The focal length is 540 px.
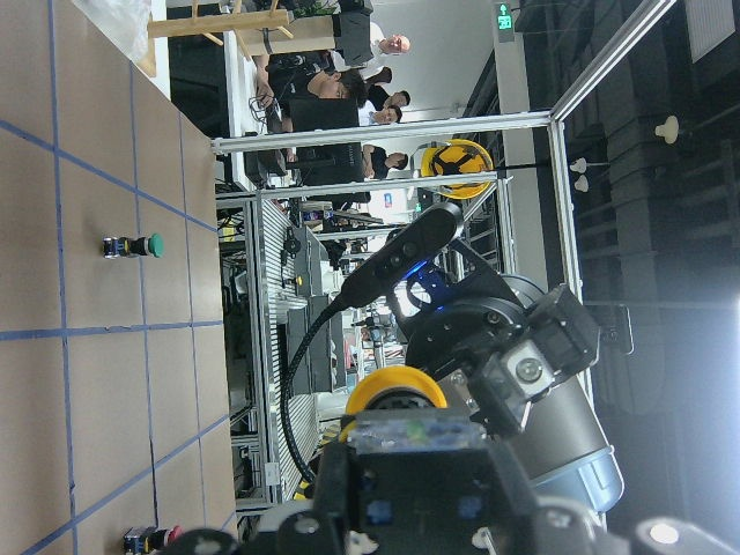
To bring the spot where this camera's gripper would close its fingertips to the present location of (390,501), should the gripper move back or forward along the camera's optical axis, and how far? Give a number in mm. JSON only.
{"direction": "back", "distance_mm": 37}

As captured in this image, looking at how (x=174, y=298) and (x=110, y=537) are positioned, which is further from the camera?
(x=174, y=298)

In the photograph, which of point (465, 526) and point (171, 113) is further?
point (171, 113)

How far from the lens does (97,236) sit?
31.37 inches

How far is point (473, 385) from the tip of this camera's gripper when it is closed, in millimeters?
119

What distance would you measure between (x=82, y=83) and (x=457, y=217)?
70.9cm

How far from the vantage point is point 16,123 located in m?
0.628

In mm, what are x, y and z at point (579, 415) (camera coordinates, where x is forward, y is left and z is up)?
(406, -156, -103)

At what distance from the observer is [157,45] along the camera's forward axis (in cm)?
127.3

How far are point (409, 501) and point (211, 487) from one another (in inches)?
48.21

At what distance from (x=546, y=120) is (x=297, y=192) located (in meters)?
1.077

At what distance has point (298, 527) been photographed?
108 mm

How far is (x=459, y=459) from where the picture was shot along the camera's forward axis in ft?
0.423

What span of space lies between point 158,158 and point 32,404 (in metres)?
0.585

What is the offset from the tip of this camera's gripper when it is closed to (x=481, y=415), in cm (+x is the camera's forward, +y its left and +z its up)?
(8.6, -3.7, -0.5)

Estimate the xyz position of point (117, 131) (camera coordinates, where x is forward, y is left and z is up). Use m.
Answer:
(0.890, 0.425, 0.246)

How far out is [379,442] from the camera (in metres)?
0.138

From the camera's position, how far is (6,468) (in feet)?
1.851

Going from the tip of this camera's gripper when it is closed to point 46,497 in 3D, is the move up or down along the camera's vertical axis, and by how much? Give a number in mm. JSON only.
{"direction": "down", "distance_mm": 199}

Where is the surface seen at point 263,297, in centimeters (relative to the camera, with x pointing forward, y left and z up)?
(205.1, 42.1, -7.0)

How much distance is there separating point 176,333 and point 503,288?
0.886m

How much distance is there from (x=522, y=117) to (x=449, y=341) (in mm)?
1272

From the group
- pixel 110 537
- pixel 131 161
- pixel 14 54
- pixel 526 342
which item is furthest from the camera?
pixel 131 161

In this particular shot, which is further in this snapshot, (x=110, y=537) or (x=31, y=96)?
(x=110, y=537)

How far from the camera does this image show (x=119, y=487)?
0.799 m

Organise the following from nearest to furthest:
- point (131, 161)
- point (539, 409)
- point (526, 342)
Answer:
point (526, 342)
point (539, 409)
point (131, 161)

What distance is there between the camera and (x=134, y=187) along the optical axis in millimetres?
938
